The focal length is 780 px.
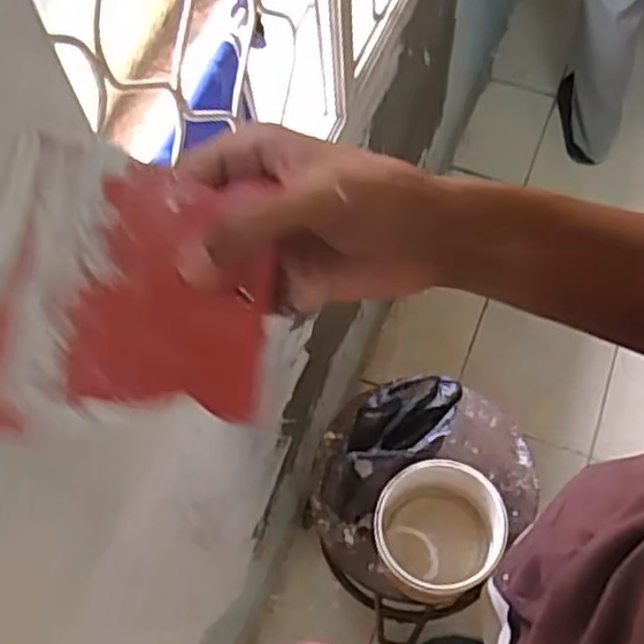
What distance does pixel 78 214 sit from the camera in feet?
1.04

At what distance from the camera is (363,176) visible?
310 millimetres

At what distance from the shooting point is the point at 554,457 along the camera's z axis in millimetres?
1607

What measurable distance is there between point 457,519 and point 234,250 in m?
0.85

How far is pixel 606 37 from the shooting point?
164.6cm

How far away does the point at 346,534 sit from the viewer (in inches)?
42.99

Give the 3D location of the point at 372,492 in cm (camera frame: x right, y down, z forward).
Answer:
(6.8, 23.3, 106.0)

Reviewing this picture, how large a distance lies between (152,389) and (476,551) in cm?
86.0

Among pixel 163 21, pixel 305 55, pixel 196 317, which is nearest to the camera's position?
pixel 196 317

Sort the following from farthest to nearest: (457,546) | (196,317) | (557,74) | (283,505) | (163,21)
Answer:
(557,74)
(163,21)
(283,505)
(457,546)
(196,317)

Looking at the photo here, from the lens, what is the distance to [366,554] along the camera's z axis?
109.8cm

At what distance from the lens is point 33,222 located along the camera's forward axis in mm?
312

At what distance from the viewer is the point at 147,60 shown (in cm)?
211.3

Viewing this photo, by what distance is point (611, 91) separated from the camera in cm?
177.1

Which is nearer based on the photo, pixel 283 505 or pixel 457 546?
pixel 457 546

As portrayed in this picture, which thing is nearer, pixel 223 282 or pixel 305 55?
pixel 223 282

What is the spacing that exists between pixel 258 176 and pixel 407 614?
1103 mm

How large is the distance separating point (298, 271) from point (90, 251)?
0.285ft

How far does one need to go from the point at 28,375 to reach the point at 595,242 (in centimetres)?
26.1

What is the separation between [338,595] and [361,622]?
67 millimetres

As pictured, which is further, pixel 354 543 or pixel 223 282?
pixel 354 543

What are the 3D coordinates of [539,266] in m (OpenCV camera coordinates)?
(0.105, -0.027, 0.372)

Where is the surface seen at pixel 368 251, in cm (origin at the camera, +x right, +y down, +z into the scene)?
(2.0, -3.1, 33.9)
